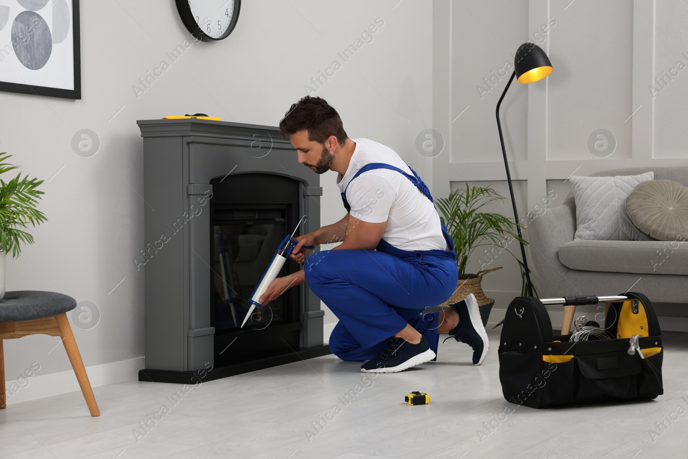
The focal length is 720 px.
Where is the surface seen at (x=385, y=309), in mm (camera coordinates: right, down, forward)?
(159, 312, 2775)

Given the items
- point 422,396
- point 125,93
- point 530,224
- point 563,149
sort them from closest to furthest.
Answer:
point 422,396, point 125,93, point 530,224, point 563,149

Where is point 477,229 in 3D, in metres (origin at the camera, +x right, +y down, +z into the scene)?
(0.79, 0.00, 4.27)

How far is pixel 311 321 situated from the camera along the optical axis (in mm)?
3268

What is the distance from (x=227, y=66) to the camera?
3201 mm

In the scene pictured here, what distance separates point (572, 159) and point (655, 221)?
90cm

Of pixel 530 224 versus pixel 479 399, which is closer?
pixel 479 399

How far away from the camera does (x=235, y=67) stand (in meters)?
3.24

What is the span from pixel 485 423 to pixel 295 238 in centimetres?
112

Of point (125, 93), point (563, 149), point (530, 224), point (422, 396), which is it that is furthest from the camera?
point (563, 149)

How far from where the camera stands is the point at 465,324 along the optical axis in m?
3.00

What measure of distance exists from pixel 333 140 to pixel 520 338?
39.7 inches

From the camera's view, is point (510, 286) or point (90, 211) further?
point (510, 286)

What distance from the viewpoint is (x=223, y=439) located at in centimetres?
192

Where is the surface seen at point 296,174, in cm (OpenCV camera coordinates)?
(-21, -25, 318)

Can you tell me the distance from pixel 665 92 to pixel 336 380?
2559 millimetres

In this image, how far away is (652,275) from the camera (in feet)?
10.7

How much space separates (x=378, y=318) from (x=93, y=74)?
4.59 ft

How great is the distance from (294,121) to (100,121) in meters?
0.72

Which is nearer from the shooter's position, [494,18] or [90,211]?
[90,211]

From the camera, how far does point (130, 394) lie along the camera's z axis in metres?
2.50

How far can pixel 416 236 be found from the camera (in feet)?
9.20

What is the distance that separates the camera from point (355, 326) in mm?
2803
